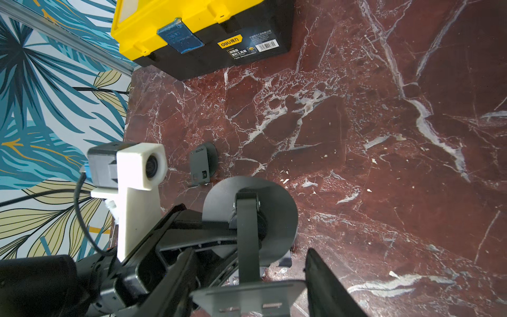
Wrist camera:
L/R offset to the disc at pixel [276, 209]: right by 2.2 centimeters
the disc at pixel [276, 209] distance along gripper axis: 5.2 centimeters
